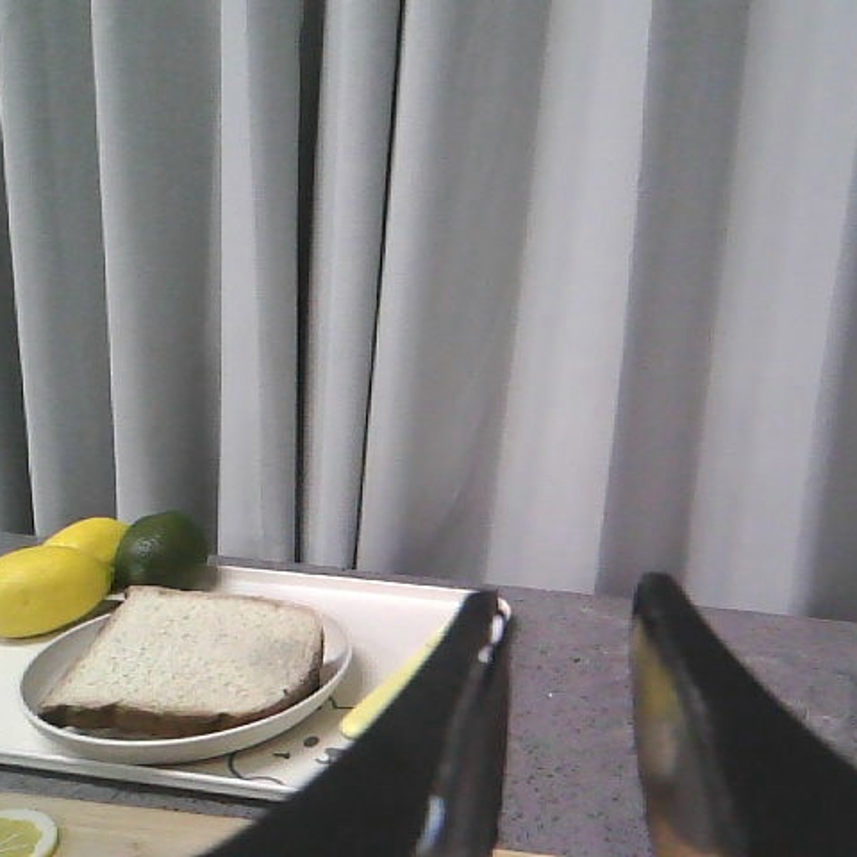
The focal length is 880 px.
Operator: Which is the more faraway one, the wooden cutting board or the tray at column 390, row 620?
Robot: Probably the tray.
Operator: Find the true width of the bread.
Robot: Close to 5.4 in.
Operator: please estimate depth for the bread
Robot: 20.8 in, roughly.
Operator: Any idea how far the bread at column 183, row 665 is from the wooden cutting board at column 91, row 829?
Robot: It comes to 4.2 in.
